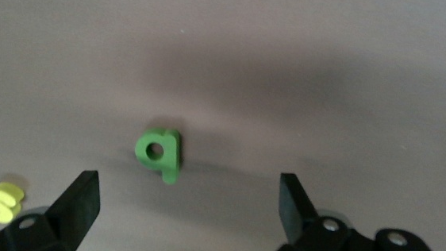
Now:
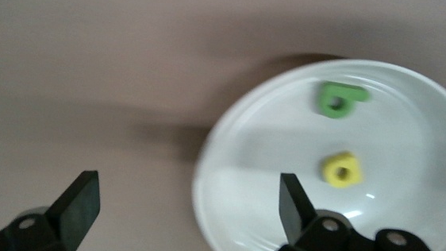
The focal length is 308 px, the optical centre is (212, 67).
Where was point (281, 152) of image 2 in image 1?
out of view
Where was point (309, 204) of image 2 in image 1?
on the gripper
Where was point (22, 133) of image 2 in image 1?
[318, 14]
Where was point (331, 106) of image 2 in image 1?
out of view
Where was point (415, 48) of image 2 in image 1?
out of view
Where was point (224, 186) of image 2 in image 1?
out of view
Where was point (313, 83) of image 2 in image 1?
out of view
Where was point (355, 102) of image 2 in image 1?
out of view
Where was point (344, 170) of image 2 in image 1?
out of view
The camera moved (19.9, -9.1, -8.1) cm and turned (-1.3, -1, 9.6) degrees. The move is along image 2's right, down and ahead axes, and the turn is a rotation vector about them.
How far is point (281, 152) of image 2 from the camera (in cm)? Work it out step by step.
In image 1: out of view, so can't triangulate
Depth ≈ 23.3 cm
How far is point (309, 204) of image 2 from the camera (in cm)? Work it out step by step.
In image 1: it moves with the camera, so can't triangulate
Depth ≈ 11.8 cm
